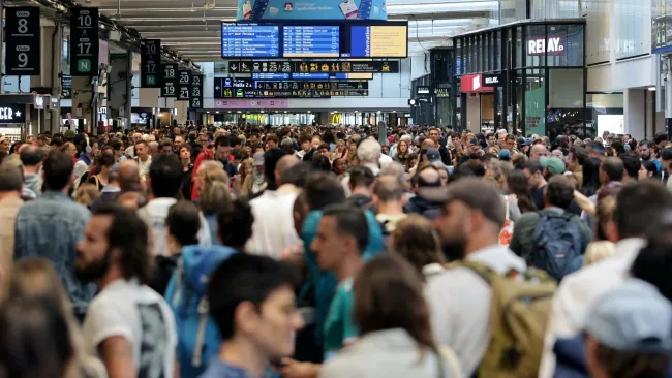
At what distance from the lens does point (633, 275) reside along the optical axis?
141 inches

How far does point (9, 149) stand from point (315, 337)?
1423 cm

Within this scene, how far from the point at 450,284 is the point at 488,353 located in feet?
0.96

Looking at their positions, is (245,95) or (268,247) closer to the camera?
(268,247)

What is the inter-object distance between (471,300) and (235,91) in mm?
54777

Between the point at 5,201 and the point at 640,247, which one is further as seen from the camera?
the point at 5,201

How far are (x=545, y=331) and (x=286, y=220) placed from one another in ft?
11.1

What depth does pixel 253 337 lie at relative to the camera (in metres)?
3.37

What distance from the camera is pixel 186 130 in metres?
33.9

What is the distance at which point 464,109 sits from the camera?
1850 inches

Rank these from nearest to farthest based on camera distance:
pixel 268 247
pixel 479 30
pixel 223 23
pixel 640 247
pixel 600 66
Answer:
pixel 640 247, pixel 268 247, pixel 223 23, pixel 600 66, pixel 479 30

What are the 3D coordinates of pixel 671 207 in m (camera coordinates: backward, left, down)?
(-4.23, -1.29, 0.07)

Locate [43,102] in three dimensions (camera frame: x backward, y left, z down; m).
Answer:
(-26.48, 7.06, -2.09)

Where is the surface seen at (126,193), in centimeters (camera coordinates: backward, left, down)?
(-721, 138, 3)

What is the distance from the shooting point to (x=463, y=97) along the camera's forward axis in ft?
155

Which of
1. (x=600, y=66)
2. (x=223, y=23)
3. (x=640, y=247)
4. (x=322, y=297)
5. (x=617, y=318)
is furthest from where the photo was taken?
(x=600, y=66)

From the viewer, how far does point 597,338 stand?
2766mm

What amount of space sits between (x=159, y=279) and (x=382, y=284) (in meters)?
2.81

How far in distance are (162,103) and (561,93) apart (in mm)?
21413

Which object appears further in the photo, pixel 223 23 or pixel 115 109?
pixel 115 109

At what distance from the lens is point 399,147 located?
16.5 meters

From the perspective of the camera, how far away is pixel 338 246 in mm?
4910

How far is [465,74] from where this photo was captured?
42719 mm
